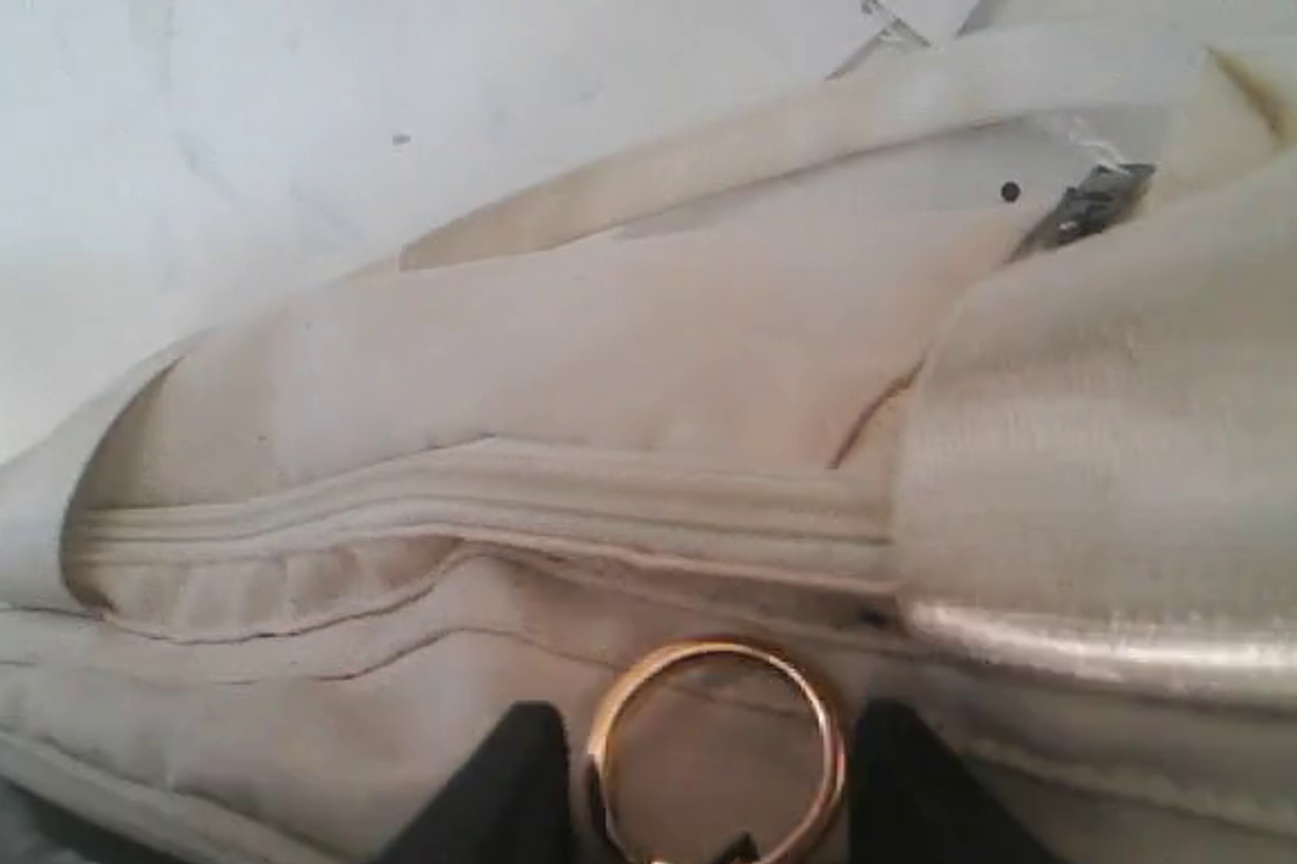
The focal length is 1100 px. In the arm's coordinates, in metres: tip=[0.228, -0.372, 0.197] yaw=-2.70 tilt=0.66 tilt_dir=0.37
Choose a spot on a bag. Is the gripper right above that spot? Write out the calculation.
Bag: pixel (1040, 472)
Where the gripper would land: (1152, 459)
Offset right in the image ≈ 0.028 m (measured parallel to the ground, though from here the point appears left of the landing spot)
Offset up in the image ≈ 0.038 m
Image right, in the arm's axes = (cos(yaw), sin(yaw)) = (cos(-2.70), sin(-2.70)) = (-0.904, -0.427)
Image up, in the arm's axes = (-sin(yaw), cos(yaw)) = (0.427, -0.904)
Move = offset right × image right + offset up × image up = 0.028 × (-0.904, -0.427) + 0.038 × (0.427, -0.904) = (-0.009, -0.046) m
Target = tip + move = (0.228, -0.372) + (-0.009, -0.046) = (0.219, -0.418) m
Length of the move = √((-0.009)² + (-0.046)²) = 0.047 m
Lined up (within 0.02 m)? 0.047 ≥ 0.02, so no
